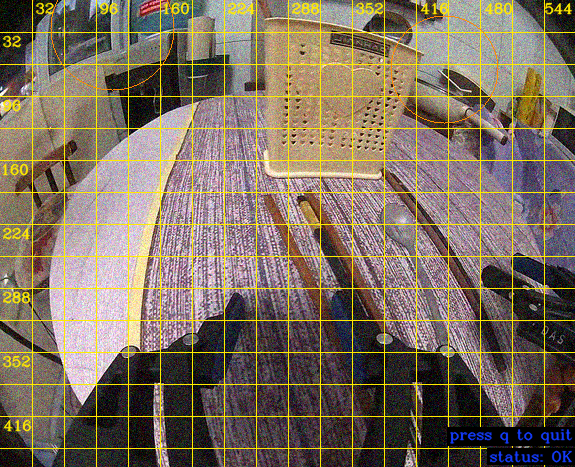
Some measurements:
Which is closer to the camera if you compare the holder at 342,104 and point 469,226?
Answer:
the holder at 342,104
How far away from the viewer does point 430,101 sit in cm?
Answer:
52.4 cm
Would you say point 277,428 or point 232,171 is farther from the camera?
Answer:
point 232,171
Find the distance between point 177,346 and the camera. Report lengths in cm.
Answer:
6.1 cm
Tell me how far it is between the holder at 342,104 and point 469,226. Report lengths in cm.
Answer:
19.7 cm
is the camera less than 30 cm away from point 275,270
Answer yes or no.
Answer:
yes
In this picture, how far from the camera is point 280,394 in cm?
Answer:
9.4 cm
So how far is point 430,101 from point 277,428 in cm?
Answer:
87.5 cm
